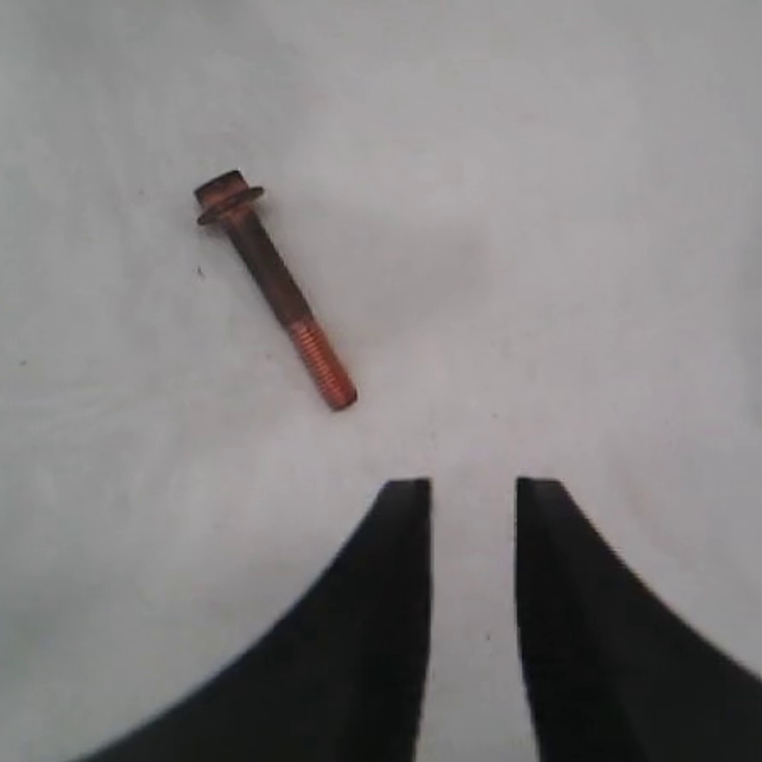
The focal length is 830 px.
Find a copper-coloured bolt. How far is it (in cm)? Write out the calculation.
Pixel: (272, 288)
Opposite edges: (217, 177), (316, 390)
Apparent span = sqrt((316 - 217)^2 + (390 - 177)^2) = 235 px
Actual span ≈ 6.7 cm
Distance = focal length * actual span / apparent span = 830 * 6.7 / 235 = 23.7 cm
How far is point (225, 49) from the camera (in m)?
0.250
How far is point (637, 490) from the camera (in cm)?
29.6
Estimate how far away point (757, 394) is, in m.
0.330
